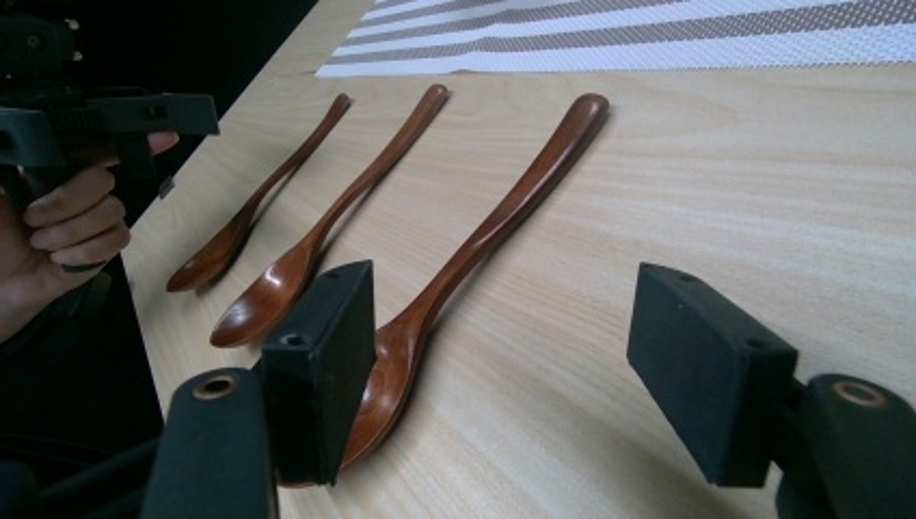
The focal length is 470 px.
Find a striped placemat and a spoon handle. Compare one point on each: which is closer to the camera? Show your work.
Striped placemat: at (418, 37), depth ≈ 33.8 cm
Spoon handle: at (584, 122), depth ≈ 17.8 cm
Compare the depths: 17.8 < 33.8
Closer: spoon handle
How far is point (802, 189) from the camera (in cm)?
12.4
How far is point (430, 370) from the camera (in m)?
0.167
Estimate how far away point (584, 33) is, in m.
0.221
